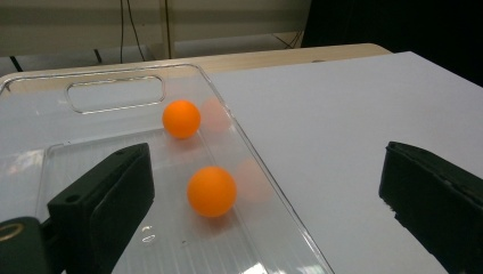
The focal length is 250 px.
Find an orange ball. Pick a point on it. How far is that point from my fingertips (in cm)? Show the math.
Where the fingertips would meet: at (262, 153), depth ~ 11.4 cm
Orange ball: at (212, 185), depth ~ 18.9 cm
Forward = object depth - fingertip depth = 18.9 - 11.4 = 7.5 cm
Right of the fingertips ~ -3.2 cm
Down from the fingertips ~ 2.9 cm
Straight-line distance = sqrt(forward**2 + right**2 + down**2) = sqrt(7.5**2 + (-3.2)**2 + 2.9**2) = 8.7 cm
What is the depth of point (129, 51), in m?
1.456
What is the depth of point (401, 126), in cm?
35.5
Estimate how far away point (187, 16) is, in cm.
138.5
